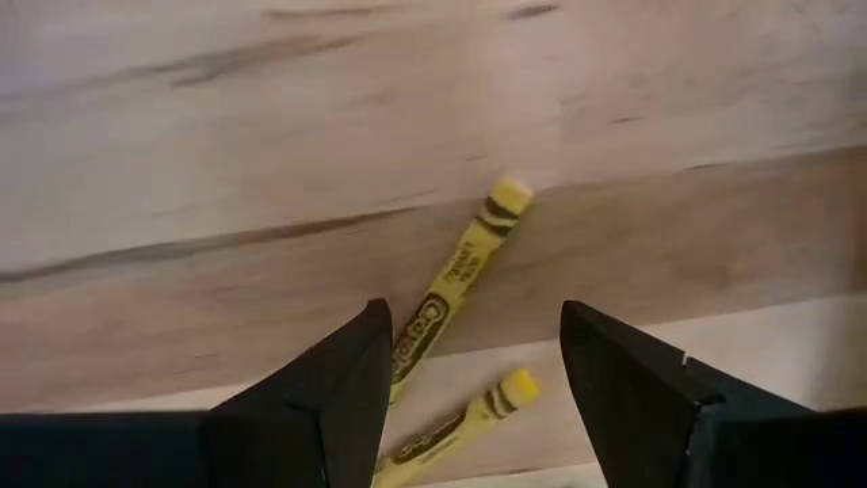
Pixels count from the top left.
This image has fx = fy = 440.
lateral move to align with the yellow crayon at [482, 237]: left by 0.1 cm
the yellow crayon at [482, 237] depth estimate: 10.3 cm
